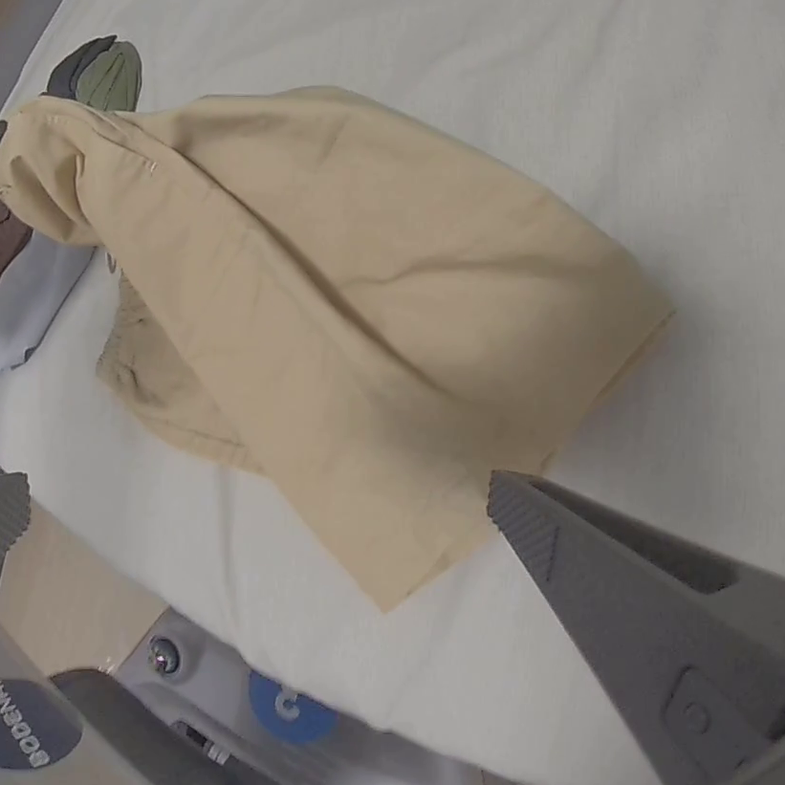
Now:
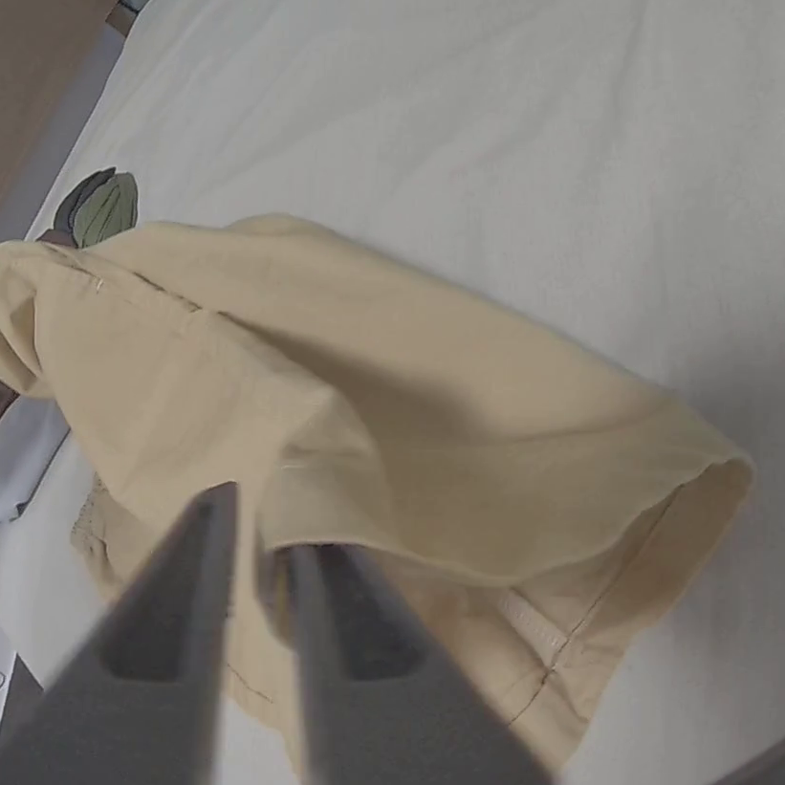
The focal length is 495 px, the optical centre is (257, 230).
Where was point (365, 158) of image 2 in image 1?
[388, 50]
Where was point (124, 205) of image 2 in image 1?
[129, 72]
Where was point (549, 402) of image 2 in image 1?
[536, 239]
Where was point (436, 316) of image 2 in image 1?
[460, 173]
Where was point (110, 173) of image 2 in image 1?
[111, 41]
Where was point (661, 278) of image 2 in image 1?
[617, 170]
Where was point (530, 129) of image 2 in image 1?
[532, 49]
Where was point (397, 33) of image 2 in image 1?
out of view
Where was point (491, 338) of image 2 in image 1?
[498, 193]
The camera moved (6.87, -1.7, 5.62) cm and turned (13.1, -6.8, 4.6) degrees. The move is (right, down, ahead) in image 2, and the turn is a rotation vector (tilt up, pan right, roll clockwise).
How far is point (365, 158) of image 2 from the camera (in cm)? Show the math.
Same point in image 1: (388, 50)
Lens distortion: too large to triangulate
Estimated depth ≈ 32.9 cm
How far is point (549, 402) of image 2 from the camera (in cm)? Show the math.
Same point in image 1: (536, 239)
Lens distortion: too large to triangulate
Estimated depth ≈ 15.1 cm
